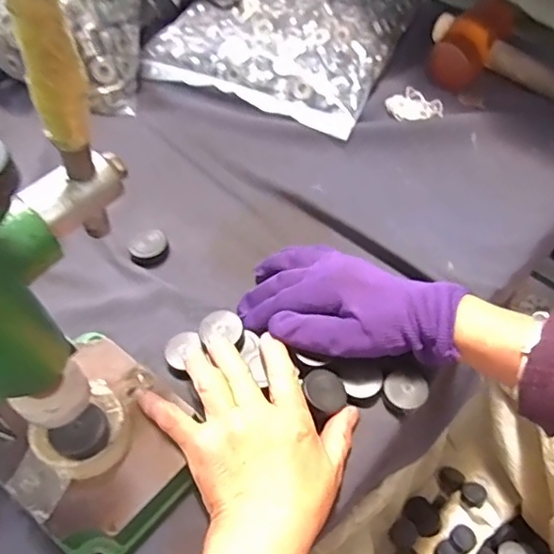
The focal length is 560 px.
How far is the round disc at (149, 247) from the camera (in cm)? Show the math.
Opposite edges: (128, 249), (169, 249)
True size ≈ 3.5 cm
Size in pixels = 169 - 128 = 41 px
Distance = focal length × true size / size in pixels = 560 × 3.5 / 41 = 47.8 cm
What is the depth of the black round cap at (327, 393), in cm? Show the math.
Opposite edges: (314, 369), (332, 416)
True size ≈ 3.6 cm
Size in pixels = √((332 - 314)² + (416 - 369)²) = 50 px
Distance = focal length × true size / size in pixels = 560 × 3.6 / 50 = 40.3 cm
